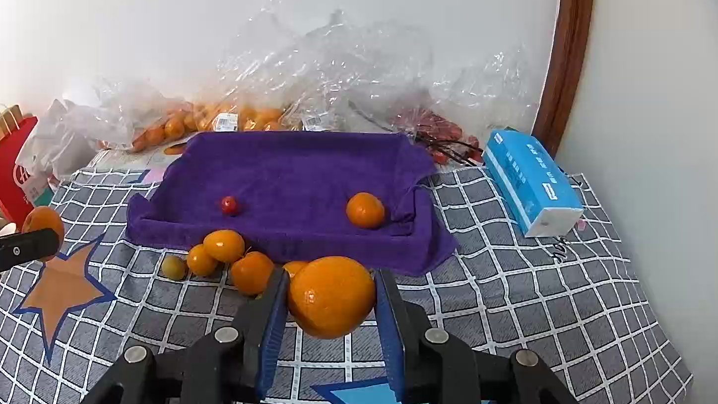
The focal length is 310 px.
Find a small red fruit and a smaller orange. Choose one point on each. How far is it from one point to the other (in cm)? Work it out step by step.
Small red fruit: pixel (230, 208), depth ≈ 35.3 cm
Smaller orange: pixel (365, 210), depth ≈ 33.0 cm
Difference across the image ≈ 15.8 cm
Depth difference = 35.3 − 33.0 = 2.3 cm
Straight-line distance = √(difference across the image² + depth difference²) = √(15.8² + 2.3²) = 16.0 cm
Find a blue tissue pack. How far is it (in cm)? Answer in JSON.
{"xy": [544, 204], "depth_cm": 28.8}
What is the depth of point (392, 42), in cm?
35.6
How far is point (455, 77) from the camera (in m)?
0.502
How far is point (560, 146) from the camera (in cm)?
52.5
